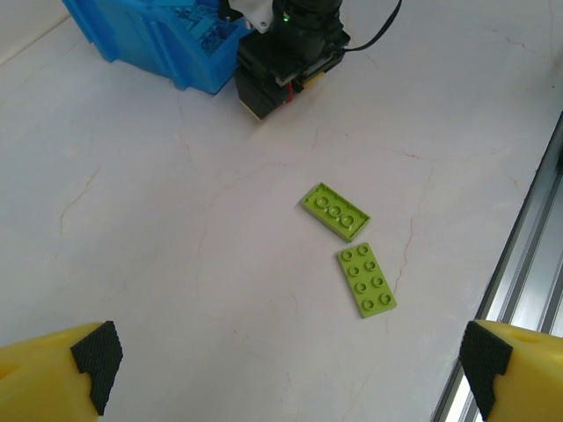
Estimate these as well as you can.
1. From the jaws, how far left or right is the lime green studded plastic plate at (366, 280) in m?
0.073 to the right
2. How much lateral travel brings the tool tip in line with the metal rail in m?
0.231 to the right
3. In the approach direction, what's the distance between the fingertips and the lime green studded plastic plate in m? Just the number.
0.185
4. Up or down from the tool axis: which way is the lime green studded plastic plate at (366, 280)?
down
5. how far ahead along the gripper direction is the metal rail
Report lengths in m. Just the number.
0.211
